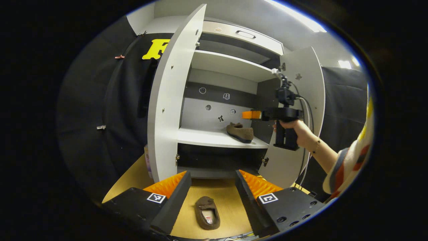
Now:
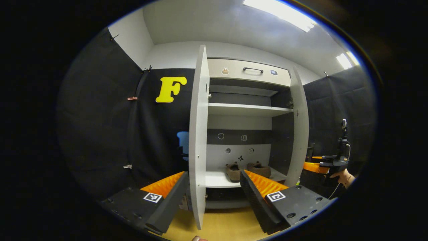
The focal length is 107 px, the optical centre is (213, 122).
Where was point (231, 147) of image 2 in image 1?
[211, 104]
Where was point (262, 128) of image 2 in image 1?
[247, 91]
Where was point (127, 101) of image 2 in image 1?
[114, 60]
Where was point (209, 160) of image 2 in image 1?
[185, 115]
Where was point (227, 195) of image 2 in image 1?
[203, 160]
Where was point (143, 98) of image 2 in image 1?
[130, 56]
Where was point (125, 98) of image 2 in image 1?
[112, 57]
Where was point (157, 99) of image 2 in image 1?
[143, 57]
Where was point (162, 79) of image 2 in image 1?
[153, 40]
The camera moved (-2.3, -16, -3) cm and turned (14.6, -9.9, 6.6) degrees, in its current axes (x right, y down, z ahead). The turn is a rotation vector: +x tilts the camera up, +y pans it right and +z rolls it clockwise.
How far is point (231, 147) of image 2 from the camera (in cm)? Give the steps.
Match in image 1: (211, 104)
Lens distortion: too large to triangulate
Depth by eye ≈ 75.3 cm
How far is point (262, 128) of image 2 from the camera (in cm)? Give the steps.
Match in image 1: (247, 91)
Lens distortion: too large to triangulate
Depth by eye ≈ 75.2 cm
